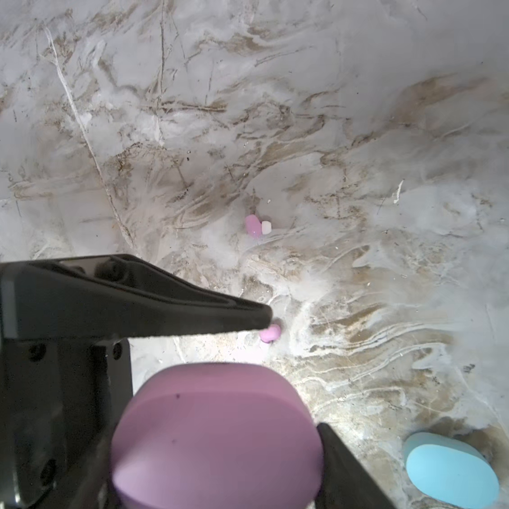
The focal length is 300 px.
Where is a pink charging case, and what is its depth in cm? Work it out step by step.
Location: (215, 448)
Edge pixels: (111, 451), (324, 451)
Apparent span = 324 - 111 = 213 px
Physical span: about 5.9 cm
Distance = focal length * physical span / apparent span = 300 * 5.9 / 213 = 8.3 cm
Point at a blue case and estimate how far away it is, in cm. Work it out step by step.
Location: (450, 467)
Edge pixels: (440, 500), (460, 441)
Apparent span = sqrt((460 - 440)^2 + (500 - 441)^2) = 62 px
Physical span: about 4.6 cm
Distance = focal length * physical span / apparent span = 300 * 4.6 / 62 = 22.3 cm
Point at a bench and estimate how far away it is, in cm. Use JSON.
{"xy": [400, 139], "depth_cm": 25.4}
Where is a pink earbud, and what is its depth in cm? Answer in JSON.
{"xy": [255, 225], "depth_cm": 29.3}
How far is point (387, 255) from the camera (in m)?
0.262
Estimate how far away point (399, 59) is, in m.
0.251
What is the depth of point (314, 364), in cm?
29.0
